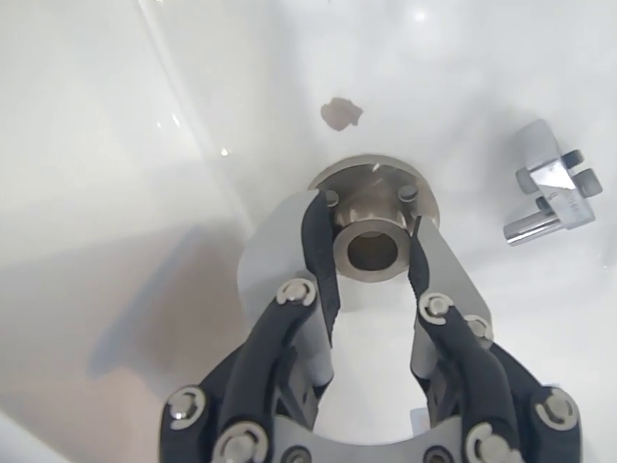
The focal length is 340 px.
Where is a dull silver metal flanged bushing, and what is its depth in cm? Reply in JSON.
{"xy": [377, 197], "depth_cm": 12.5}
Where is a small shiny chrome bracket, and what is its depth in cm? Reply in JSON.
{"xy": [561, 195], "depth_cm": 12.2}
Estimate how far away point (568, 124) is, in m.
0.124
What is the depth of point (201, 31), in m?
0.101
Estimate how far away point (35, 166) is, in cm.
12.2
